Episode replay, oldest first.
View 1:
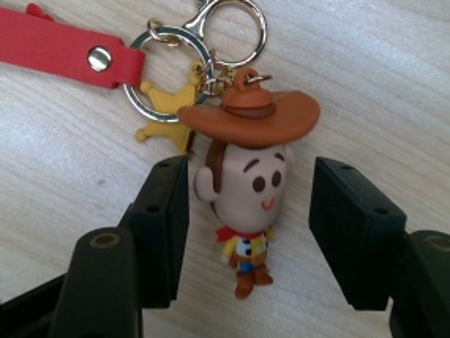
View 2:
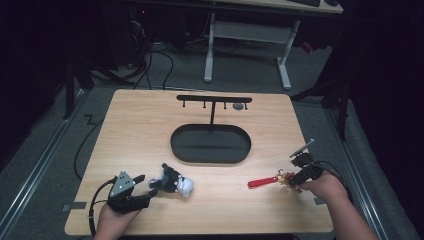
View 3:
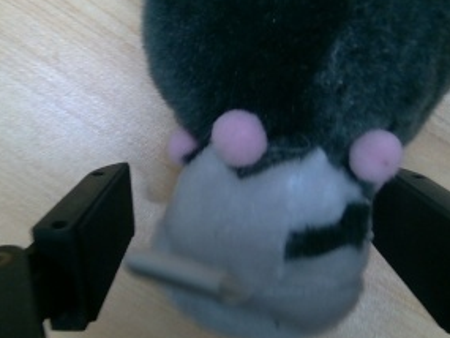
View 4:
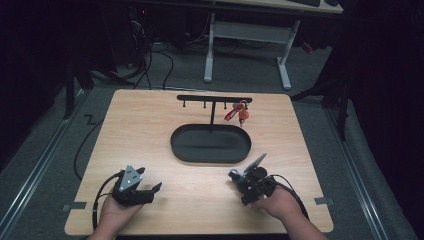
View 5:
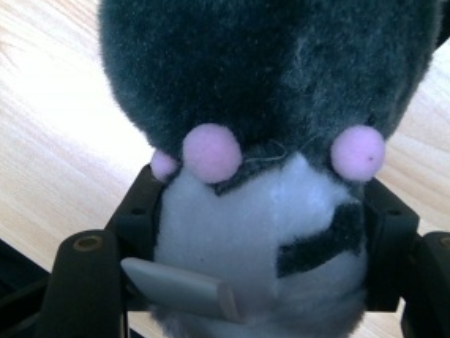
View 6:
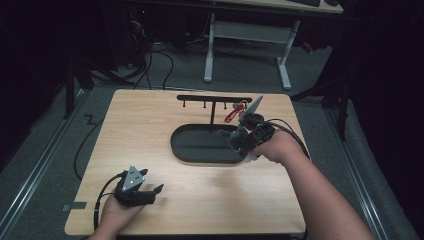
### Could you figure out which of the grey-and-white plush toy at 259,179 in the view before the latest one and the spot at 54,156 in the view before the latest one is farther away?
Comparing how far the grey-and-white plush toy at 259,179 in the view before the latest one and the spot at 54,156 in the view before the latest one are from the camera, the farther is the spot at 54,156 in the view before the latest one.

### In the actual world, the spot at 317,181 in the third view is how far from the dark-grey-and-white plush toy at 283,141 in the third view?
Measured point to point, the spot at 317,181 in the third view and the dark-grey-and-white plush toy at 283,141 in the third view are 1.0 cm apart.

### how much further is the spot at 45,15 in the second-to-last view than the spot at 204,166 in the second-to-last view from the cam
With the spot at 204,166 in the second-to-last view set to zero depth, the spot at 45,15 in the second-to-last view sits at 17.8 cm.

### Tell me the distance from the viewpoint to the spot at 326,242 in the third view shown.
From the lens, the spot at 326,242 in the third view shown is about 6.5 cm away.

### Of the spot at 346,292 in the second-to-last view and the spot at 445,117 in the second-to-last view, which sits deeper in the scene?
Seen from the camera, of the spot at 346,292 in the second-to-last view and the spot at 445,117 in the second-to-last view the further one is the spot at 445,117 in the second-to-last view.

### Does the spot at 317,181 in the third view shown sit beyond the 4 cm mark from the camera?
yes

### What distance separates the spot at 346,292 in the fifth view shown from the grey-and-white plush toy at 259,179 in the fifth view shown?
The distance separating the spot at 346,292 in the fifth view shown and the grey-and-white plush toy at 259,179 in the fifth view shown is roughly 3.2 cm.

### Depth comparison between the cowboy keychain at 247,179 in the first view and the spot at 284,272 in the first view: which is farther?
Comparing the spot at 284,272 in the first view and the cowboy keychain at 247,179 in the first view, the more distant object is the spot at 284,272 in the first view.

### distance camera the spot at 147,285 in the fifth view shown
From the lens, the spot at 147,285 in the fifth view shown is about 6.8 cm away.

